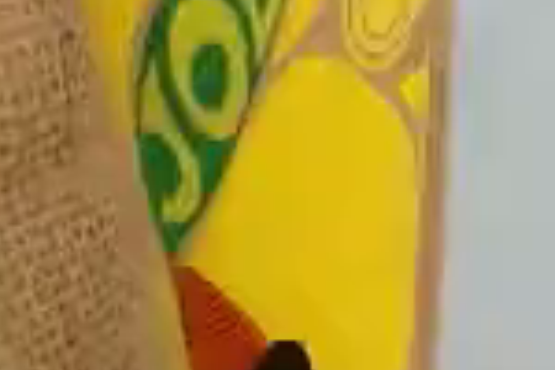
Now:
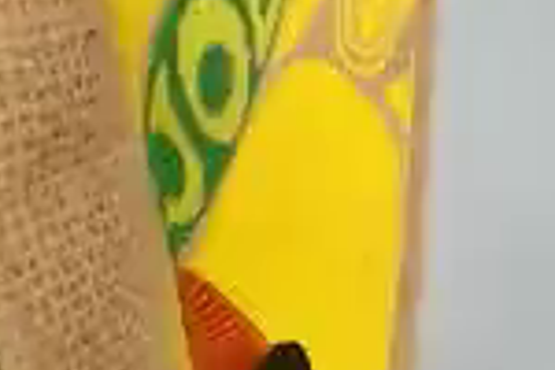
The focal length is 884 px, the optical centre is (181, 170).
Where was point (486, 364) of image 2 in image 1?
out of view
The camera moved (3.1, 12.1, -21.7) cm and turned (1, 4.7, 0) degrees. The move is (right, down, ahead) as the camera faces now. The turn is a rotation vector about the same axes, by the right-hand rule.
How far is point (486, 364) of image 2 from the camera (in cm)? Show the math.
Same point in image 1: out of view, so can't triangulate
Estimated depth ≈ 122.9 cm
